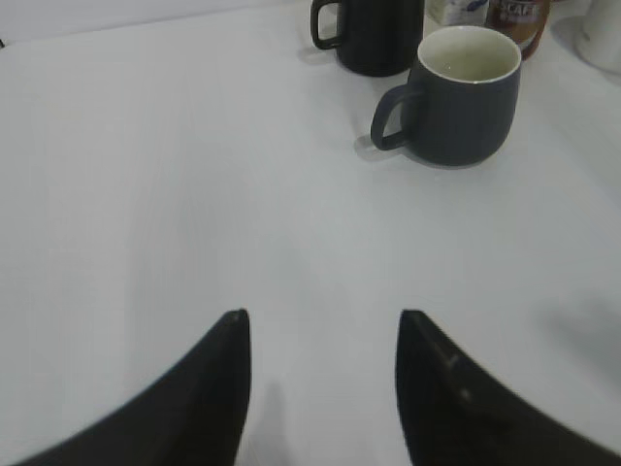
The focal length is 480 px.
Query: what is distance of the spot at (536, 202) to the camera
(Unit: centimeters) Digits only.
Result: 36.9
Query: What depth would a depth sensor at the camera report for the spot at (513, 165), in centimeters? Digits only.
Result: 39.7
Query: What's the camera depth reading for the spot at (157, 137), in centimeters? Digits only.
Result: 44.6
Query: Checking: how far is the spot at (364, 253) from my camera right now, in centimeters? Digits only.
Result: 34.5
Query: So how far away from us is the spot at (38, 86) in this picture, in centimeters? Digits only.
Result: 51.1
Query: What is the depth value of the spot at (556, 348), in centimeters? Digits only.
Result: 29.2
